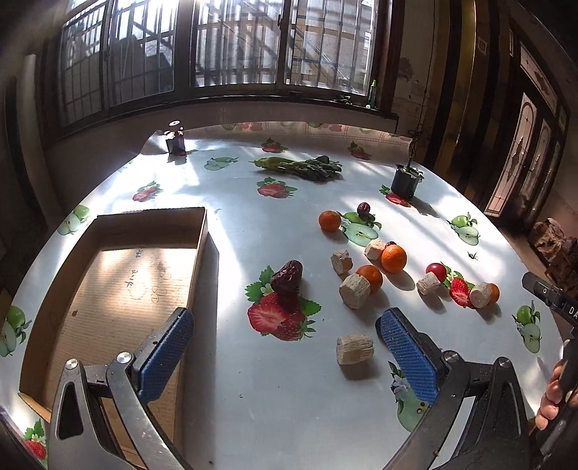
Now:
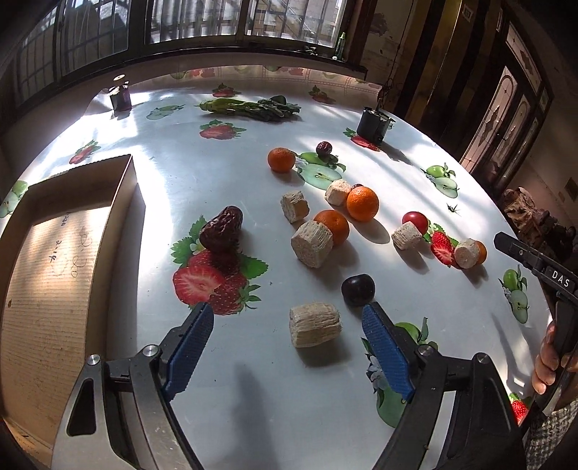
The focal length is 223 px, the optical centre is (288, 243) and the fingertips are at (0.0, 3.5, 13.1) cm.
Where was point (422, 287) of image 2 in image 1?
[440, 324]
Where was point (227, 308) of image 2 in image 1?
[290, 336]
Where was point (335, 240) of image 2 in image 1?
[372, 289]
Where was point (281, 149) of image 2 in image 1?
[330, 212]
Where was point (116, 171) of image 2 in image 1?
[194, 220]
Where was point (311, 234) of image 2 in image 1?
[354, 284]
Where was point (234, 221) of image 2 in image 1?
[297, 273]
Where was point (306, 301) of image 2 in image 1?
[349, 332]
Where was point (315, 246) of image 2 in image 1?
[357, 293]
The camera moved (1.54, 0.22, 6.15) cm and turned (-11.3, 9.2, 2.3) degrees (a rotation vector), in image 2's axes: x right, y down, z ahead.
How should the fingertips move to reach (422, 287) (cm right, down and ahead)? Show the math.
In image 1: (440, 324)
Lens distortion: too large to triangulate
Depth ~ 18.7 cm
Right of the camera ~ 13.3 cm
Down from the camera ~ 4.3 cm
Offset = (right, down, depth) - fingertips = (13.3, 4.3, 18.7) - (0.0, 3.5, 13.1) = (13.3, 0.8, 5.6) cm
Between the fingers? no
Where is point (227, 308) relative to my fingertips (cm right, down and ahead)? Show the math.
In image 1: (290, 336)
Lens distortion: too large to triangulate
Depth ~ 14.8 cm
Right of the camera ~ -4.3 cm
Down from the camera ~ 4.6 cm
Offset = (right, down, depth) - fingertips = (-4.3, 4.6, 14.8) - (0.0, 3.5, 13.1) = (-4.3, 1.1, 1.7) cm
Between the fingers? maybe
